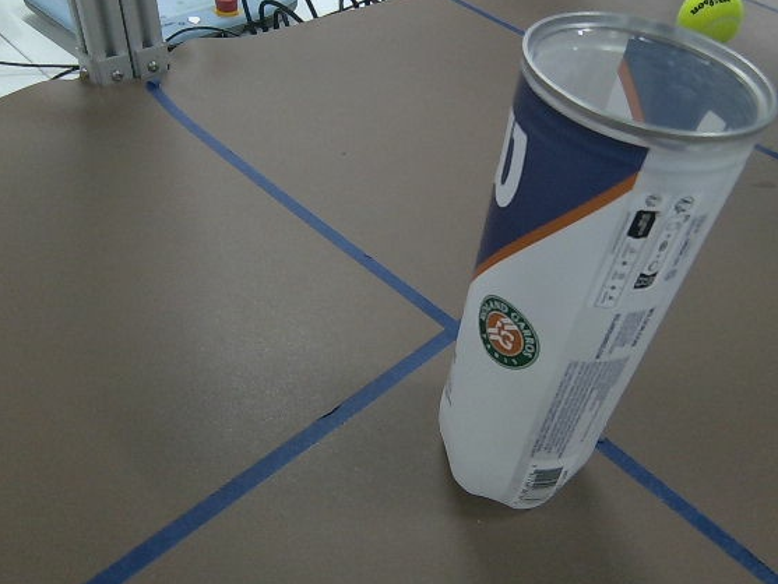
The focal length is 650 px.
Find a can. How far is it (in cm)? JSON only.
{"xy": [619, 158], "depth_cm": 17.1}
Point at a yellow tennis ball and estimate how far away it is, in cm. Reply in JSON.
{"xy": [711, 11], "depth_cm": 71.4}
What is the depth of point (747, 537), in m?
0.319
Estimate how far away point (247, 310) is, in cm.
38.7
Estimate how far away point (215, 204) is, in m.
0.453
